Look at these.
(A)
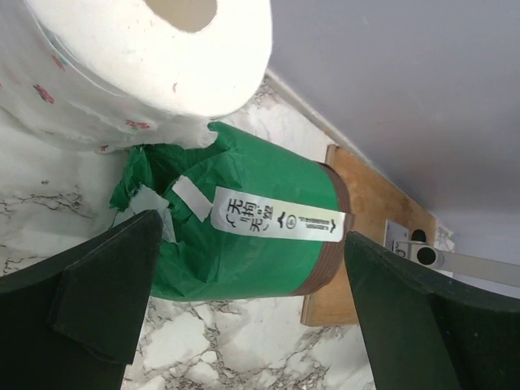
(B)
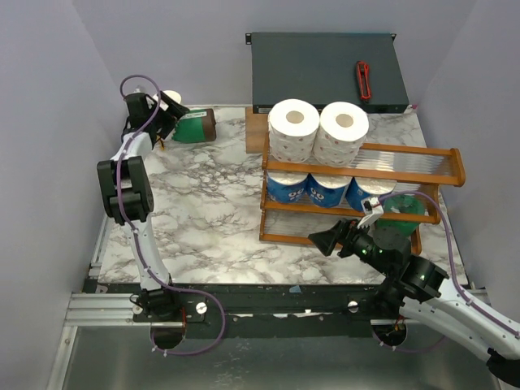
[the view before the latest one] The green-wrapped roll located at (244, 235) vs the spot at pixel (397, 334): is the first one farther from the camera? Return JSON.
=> {"estimate": true}
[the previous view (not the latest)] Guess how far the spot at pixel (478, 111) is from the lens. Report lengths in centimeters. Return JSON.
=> {"estimate_cm": 34}
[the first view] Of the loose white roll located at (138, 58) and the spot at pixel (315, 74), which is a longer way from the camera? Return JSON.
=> {"estimate": "spot at pixel (315, 74)"}
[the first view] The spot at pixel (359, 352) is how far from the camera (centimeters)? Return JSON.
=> {"estimate_cm": 47}
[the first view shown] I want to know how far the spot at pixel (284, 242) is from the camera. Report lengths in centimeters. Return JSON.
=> {"estimate_cm": 17}
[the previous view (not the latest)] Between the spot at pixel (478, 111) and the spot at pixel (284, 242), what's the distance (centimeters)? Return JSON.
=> {"estimate_cm": 30}
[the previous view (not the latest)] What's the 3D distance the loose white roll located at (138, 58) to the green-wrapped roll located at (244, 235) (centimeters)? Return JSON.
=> {"estimate_cm": 9}
